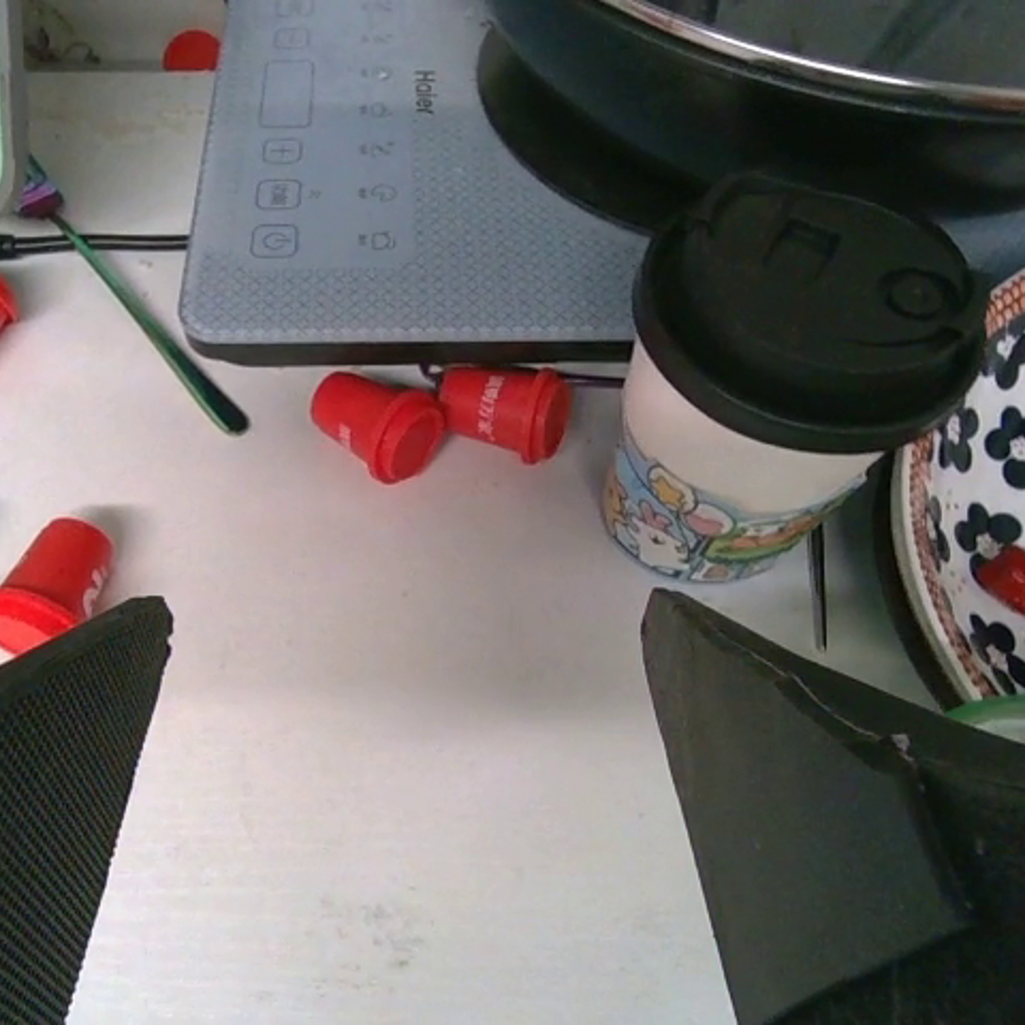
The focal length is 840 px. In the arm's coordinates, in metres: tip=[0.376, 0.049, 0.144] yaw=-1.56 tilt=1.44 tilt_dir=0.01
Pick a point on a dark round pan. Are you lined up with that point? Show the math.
Dark round pan: at (714, 107)
Going straight down, the gripper lands at: (395, 803)
Gap right in the picture ≈ 0.093 m
Gap up in the picture ≈ 0.159 m
Picture right, in the arm's axes = (cos(yaw), sin(yaw)) = (cos(-1.56), sin(-1.56)) = (0.011, -1.000)
Picture up, in the arm's axes = (-sin(yaw), cos(yaw)) = (1.000, 0.011)
Move = gap right * picture right + gap up * picture up = 0.093 * (0.011, -1.000) + 0.159 * (1.000, 0.011) = (0.160, -0.091) m
Goal = tip + move = (0.376, 0.049) + (0.160, -0.091) = (0.536, -0.042) m
Length of the move = sqrt(0.160^2 + (-0.091)^2) = 0.184 m
Lined up (within 0.02 m)? 0.184 >= 0.02, so no
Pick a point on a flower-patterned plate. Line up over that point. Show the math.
Flower-patterned plate: at (989, 481)
Going straight down, the gripper lands at: (395, 803)
Gap right in the picture ≈ 0.193 m
Gap up in the picture ≈ 0.090 m
Picture right, in the arm's axes = (cos(yaw), sin(yaw)) = (cos(-1.56), sin(-1.56)) = (0.011, -1.000)
Picture up, in the arm's axes = (-sin(yaw), cos(yaw)) = (1.000, 0.011)
Move = gap right * picture right + gap up * picture up = 0.193 * (0.011, -1.000) + 0.090 * (1.000, 0.011) = (0.092, -0.192) m
Goal = tip + move = (0.376, 0.049) + (0.092, -0.192) = (0.468, -0.143) m
Length of the move = sqrt(0.092^2 + (-0.192)^2) = 0.213 m
Already lined up (within 0.02 m)? 0.213 >= 0.02, so no
